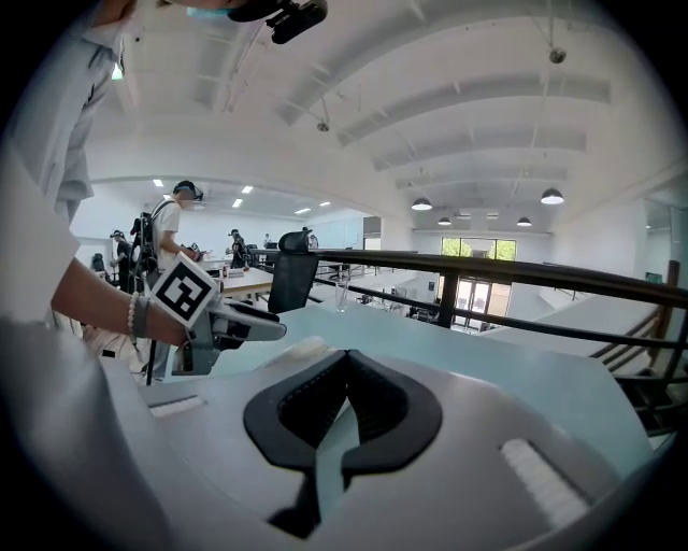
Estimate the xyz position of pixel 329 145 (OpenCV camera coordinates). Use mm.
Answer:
(-441, -3138, 3442)

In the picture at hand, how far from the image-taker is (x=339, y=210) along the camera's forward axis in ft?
19.283

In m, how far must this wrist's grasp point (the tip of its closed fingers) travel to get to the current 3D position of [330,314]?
0.611

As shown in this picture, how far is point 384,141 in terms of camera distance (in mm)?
3463

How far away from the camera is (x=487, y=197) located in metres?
4.252

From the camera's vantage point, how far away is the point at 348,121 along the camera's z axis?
9.134ft

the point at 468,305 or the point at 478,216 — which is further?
the point at 468,305

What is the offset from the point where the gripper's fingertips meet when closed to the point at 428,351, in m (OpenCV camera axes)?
(0.249, 0.185, 0.317)

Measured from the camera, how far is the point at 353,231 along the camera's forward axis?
234.04 inches

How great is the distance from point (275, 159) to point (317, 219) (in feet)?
10.672

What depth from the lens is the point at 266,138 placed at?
2499mm

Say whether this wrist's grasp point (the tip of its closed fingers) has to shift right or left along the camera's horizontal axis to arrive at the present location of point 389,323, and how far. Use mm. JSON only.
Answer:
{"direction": "right", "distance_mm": 176}

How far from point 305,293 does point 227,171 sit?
2.997 meters

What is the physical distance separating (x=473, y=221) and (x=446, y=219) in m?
1.055

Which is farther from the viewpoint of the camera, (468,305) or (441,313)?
(468,305)

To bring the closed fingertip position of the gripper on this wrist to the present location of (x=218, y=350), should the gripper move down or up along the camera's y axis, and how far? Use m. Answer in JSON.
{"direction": "down", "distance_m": 0.061}

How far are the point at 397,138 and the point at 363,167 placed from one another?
4.482 feet

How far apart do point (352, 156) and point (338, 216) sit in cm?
236.0

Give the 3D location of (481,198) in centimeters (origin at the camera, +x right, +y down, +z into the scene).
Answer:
(473.3, -257.2, 446.6)

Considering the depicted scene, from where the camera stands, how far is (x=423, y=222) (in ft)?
21.160

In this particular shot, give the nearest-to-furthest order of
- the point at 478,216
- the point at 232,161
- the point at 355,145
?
1. the point at 232,161
2. the point at 355,145
3. the point at 478,216

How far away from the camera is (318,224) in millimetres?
5894

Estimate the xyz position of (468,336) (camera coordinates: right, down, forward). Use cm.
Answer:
(43.7, 23.5, 48.2)

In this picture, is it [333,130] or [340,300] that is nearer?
[340,300]

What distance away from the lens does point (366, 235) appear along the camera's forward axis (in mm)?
6042

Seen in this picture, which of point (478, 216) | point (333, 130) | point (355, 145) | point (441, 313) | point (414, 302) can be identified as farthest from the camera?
point (478, 216)

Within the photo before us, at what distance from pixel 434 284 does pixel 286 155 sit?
24.800 feet
